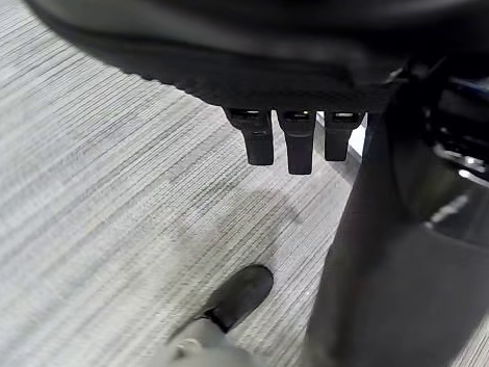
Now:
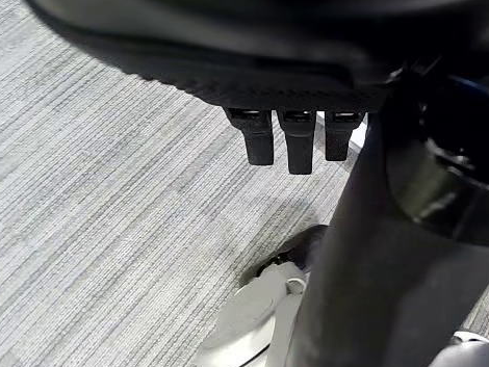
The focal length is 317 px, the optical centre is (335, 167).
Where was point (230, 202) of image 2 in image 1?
[224, 197]
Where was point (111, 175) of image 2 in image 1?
[102, 156]
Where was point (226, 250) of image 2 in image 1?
[215, 246]
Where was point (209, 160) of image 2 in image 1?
[206, 152]
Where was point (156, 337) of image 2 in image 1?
[134, 331]
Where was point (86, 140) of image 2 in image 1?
[78, 118]
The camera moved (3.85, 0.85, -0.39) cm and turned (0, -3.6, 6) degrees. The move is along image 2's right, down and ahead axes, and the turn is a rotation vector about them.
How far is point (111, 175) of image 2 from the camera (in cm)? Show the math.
Match in image 1: (102, 156)
Lens distortion: small
With the camera's turn undone = (102, 156) rotated by (0, 3.6, -6) degrees = (131, 179)
Shift in x = 131 - 111 = 20 px
Pixels from centre = 131 - 335 = -204 px
Depth = (focal length · move right - pixels from centre · move ahead) / shift = (317 · 3.85 - (-204) · (-0.39)) / 20 = (1220.45 - 79.56) / 20 = 1140.89 / 20 = 57.0 cm
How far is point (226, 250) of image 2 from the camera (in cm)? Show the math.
Match in image 1: (215, 246)
Lens distortion: small
With the camera's turn undone = (215, 246) rotated by (0, 3.6, -6) degrees = (246, 255)
Shift in x = 246 - 226 = 20 px
Pixels from centre = 246 - 335 = -89 px
Depth = (focal length · move right - pixels from centre · move ahead) / shift = (317 · 3.85 - (-89) · (-0.39)) / 20 = (1220.45 - 34.71) / 20 = 1185.74 / 20 = 59.3 cm
